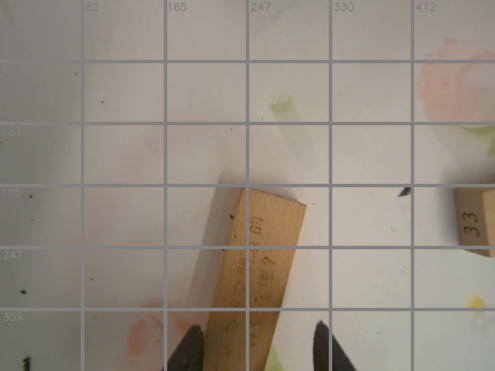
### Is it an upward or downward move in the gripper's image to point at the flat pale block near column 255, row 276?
up

